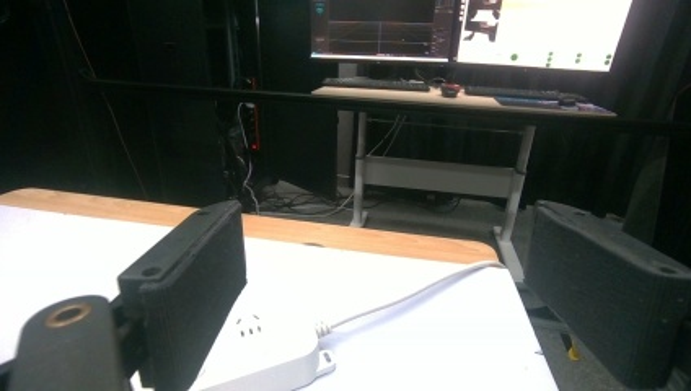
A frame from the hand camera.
Q1. Estimate how far the spot at (277, 294) lies from the spot at (268, 155) in the physical scene. In meters, please. Roughly is fine.
A1. It comes to 2.0 metres.

Q2. Straight-line distance, the spot at (395, 82) to the spot at (178, 124) in meters? Roughly is fine.
A2. Somewhere around 1.0 metres.

Q3. How much distance separates the camera from the spot at (178, 124) in meters? Roughly is fine.
A3. Roughly 1.6 metres from the viewpoint.

Q4. Depth reading at the spot at (277, 294) in meters? Roughly is fine.
A4. It's 0.4 metres away.

Q5. Determine the distance from the spot at (323, 173) to the spot at (411, 137). In meters, please. Roughly is fine.
A5. That's roughly 0.6 metres.

Q6. Depth to the spot at (589, 92), please. In meters, please. Roughly is fine.
A6. Depth: 1.7 metres.

Q7. How far does the camera sit from the spot at (411, 137) in meters? Roughly is fine.
A7. About 2.1 metres from the camera.

